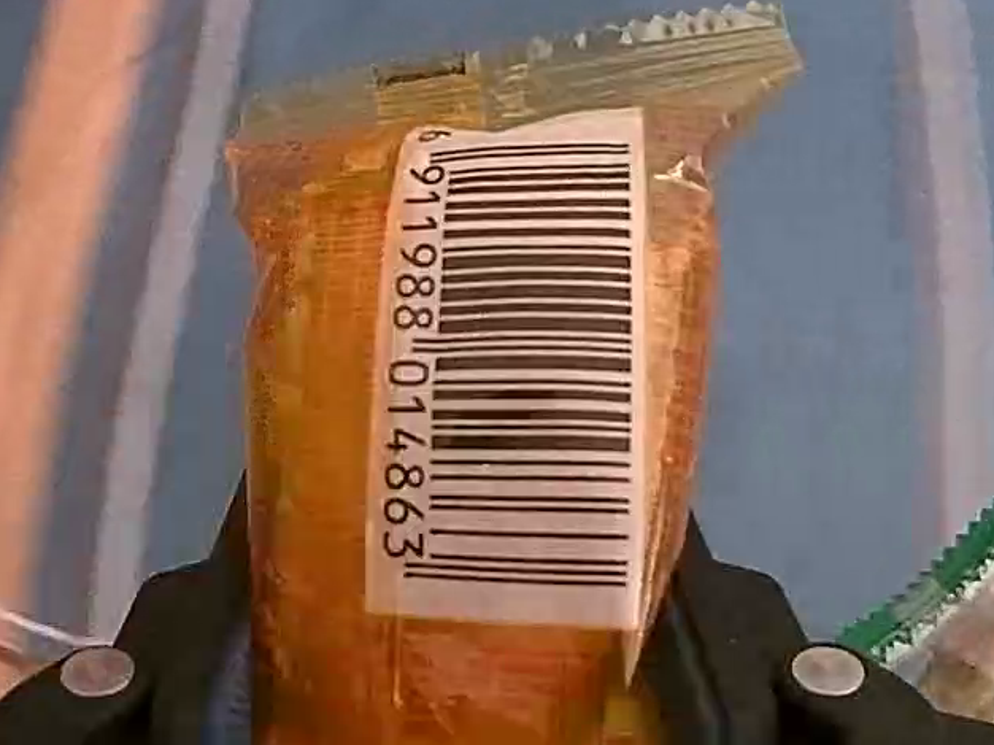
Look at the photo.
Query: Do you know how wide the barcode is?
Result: 23 mm
